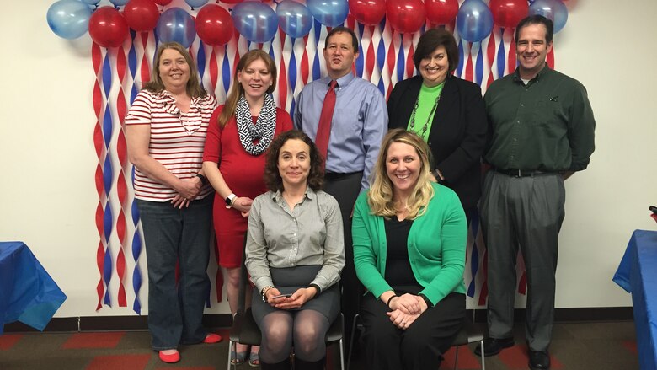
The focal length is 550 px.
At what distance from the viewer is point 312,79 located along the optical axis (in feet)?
10.0

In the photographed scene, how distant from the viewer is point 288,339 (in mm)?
2088

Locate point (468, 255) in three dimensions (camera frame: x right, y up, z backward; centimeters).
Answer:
(83, -42, -324)

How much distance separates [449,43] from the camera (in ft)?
8.79

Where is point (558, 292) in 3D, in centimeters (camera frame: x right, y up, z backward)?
(139, -65, -331)

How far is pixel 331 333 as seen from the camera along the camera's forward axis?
214 centimetres

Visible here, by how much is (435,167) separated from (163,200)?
135 centimetres

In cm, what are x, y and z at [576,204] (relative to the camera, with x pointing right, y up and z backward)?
(147, -12, -325)

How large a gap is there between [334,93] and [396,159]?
666 mm

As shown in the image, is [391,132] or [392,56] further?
[392,56]

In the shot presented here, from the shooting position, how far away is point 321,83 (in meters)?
2.80

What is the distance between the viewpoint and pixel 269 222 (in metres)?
2.30

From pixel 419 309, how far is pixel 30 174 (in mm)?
2314

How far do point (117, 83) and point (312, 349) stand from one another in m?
1.88

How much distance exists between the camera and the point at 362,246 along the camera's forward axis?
2.29 m

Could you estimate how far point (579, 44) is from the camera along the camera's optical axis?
10.2 ft

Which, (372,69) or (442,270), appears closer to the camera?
(442,270)

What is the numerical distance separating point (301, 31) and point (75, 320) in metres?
2.11

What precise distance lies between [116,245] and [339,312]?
158 centimetres

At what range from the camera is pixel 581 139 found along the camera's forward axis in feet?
8.95

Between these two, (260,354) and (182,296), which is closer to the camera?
(260,354)
